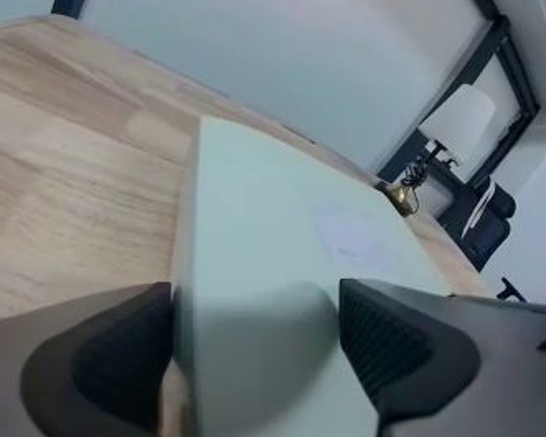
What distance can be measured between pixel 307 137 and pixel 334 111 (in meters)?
0.440

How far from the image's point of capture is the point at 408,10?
2.397 ft

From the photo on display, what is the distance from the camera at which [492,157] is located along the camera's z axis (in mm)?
1399

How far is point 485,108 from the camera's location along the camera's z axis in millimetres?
455

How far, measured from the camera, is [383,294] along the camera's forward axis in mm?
78

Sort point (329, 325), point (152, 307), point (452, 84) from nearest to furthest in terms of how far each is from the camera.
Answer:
point (152, 307) < point (329, 325) < point (452, 84)

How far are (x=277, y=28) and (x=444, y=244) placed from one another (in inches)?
36.34

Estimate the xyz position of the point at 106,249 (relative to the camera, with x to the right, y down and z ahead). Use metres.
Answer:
(-0.110, 0.025, 0.150)

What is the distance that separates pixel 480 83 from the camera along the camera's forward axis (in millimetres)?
999

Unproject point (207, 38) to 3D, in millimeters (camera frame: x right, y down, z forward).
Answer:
(-231, -624, 709)

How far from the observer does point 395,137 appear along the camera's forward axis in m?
1.167

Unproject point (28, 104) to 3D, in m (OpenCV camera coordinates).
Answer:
(-0.241, -0.100, 0.164)

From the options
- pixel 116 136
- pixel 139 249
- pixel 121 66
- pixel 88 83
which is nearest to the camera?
pixel 139 249

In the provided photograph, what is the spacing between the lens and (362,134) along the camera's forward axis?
3.653 ft

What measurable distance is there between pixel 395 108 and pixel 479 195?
84.6cm

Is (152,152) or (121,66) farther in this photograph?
(121,66)

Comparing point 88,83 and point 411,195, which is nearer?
point 88,83

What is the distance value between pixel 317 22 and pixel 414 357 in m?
1.014

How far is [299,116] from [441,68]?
75.6 centimetres

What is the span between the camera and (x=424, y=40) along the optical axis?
82.9 centimetres

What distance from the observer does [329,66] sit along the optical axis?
33.84 inches

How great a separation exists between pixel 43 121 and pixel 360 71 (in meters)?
1.069

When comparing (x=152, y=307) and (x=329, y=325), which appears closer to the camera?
(x=152, y=307)
